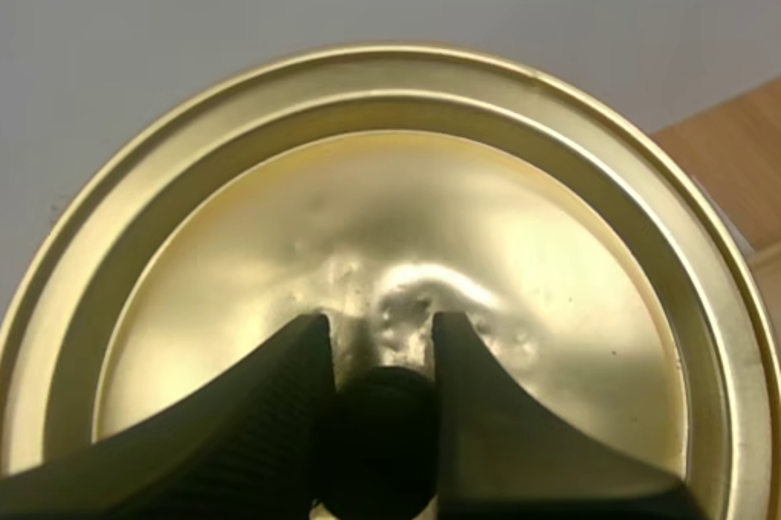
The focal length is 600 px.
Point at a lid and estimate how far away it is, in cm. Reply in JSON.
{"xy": [378, 187], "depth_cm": 15.3}
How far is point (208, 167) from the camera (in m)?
0.148
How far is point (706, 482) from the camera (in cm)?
13.5
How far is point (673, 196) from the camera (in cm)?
14.6
